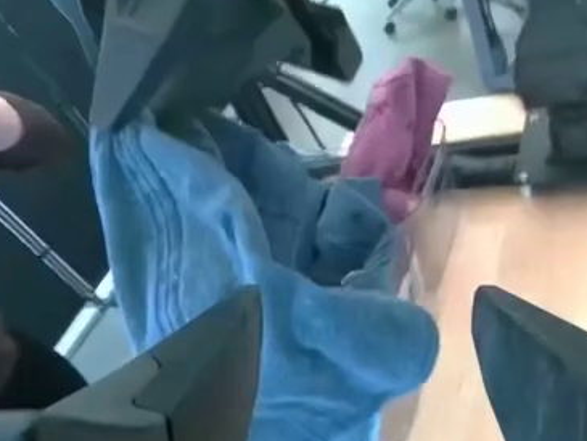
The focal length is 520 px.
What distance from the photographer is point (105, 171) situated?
18.1cm

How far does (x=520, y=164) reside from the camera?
22.32 inches

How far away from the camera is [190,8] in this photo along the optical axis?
166mm

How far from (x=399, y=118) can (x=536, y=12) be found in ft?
0.494

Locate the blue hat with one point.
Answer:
(269,300)

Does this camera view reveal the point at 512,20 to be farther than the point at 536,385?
Yes

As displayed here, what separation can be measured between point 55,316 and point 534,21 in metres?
2.218

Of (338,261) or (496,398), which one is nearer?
(496,398)

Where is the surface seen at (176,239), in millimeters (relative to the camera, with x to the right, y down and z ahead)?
(-38, 6, 173)

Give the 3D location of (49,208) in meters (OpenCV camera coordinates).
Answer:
(-1.006, -0.049, 2.186)

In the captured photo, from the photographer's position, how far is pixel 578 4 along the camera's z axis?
0.438 meters

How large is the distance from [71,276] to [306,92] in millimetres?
1944

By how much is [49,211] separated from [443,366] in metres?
2.076

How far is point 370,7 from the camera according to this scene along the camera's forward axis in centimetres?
352.8

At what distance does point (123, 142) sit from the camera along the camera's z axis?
0.179 meters

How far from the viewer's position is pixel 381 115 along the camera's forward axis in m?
0.455

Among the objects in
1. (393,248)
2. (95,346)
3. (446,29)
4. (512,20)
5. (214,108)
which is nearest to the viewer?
(214,108)

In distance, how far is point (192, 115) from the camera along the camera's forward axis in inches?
7.79
